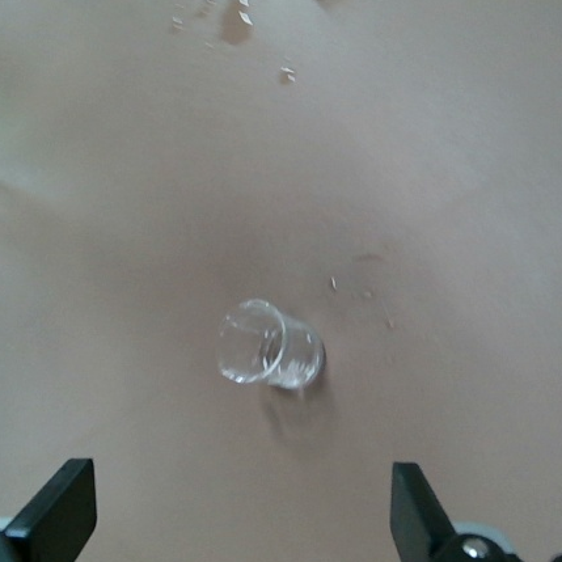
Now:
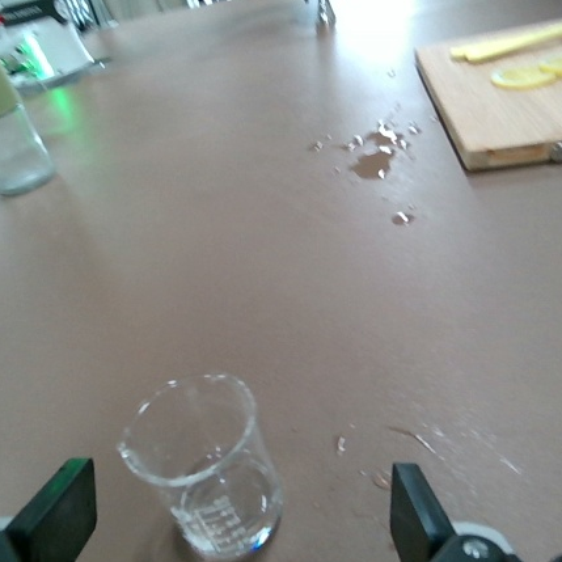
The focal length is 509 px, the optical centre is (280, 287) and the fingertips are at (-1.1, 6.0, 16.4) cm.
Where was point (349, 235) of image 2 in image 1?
[255, 114]
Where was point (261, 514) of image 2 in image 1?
[313, 351]
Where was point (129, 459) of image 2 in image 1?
[233, 376]
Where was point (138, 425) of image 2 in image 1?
[224, 353]
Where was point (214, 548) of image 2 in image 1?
[299, 381]
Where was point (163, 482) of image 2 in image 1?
[260, 378]
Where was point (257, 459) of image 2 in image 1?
[293, 325]
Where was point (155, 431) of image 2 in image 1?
[232, 349]
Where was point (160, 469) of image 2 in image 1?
[249, 365]
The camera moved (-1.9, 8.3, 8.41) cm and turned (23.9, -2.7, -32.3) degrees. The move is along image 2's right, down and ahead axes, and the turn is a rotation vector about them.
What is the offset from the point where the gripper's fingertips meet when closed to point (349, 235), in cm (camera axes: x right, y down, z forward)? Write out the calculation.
Match in image 1: (255, 114)
Lens distortion: small
Without the rotation = (255, 114) rotated by (-23.9, 2.7, 32.3) degrees = (313, 341)
Disparity in y = 341 - 235 = 106 px
Pixels from centre = 341 - 287 = 54 px
Depth = (focal length * move down - pixels from centre * move ahead) / disparity = (509 * 8.3 - 54 * 8.41) / 106 = (4224.7 - 454.14) / 106 = 3770.56 / 106 = 35.6 cm
Right of the camera = (x - centre x) * depth / focal length = (349 - 280) * 35.6 / 509 = 4.8 cm
Down from the camera = (y - centre y) * depth / focal length = (235 - 287) * 35.6 / 509 = -3.6 cm
From the fingertips = (right, down, depth) - fingertips = (4.8, -3.6, 35.6) - (-1.1, 6.0, 16.4) = (5.9, -9.6, 19.2) cm
Between the fingers? no
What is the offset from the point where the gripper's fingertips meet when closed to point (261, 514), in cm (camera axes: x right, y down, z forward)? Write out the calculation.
Match in image 1: (313, 351)
Lens distortion: small
Without the rotation = (313, 351) rotated by (-23.9, 2.7, 32.3) degrees = (232, 598)
Disparity in y = 598 - 514 = 84 px
Pixels from centre = 598 - 287 = 311 px
Depth = (focal length * move down - pixels from centre * move ahead) / disparity = (509 * 8.3 - 311 * 8.41) / 84 = (4224.7 - 2615.51) / 84 = 1609.19 / 84 = 19.2 cm
Right of the camera = (x - centre x) * depth / focal length = (261 - 280) * 19.2 / 509 = -0.7 cm
Down from the camera = (y - centre y) * depth / focal length = (514 - 287) * 19.2 / 509 = 8.6 cm
From the fingertips = (right, down, depth) - fingertips = (-0.7, 8.6, 19.2) - (-1.1, 6.0, 16.4) = (0.4, 2.6, 2.8) cm
Between the fingers? no
